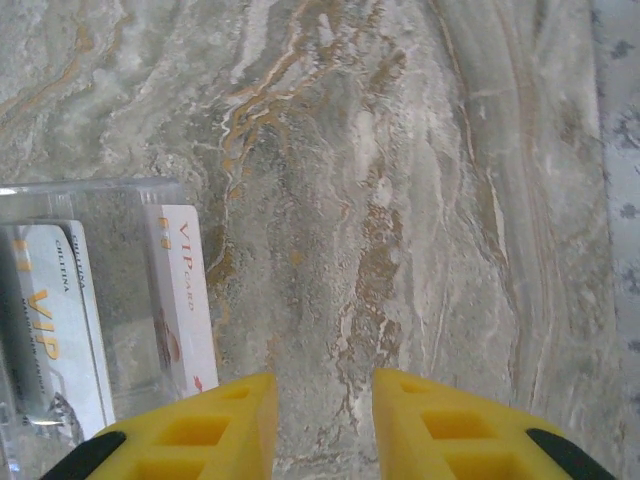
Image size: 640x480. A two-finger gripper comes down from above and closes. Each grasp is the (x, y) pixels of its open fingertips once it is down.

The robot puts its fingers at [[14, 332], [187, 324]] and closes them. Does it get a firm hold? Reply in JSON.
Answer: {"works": false, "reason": "finger_hits_object"}

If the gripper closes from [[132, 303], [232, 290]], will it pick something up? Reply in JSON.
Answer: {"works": true}

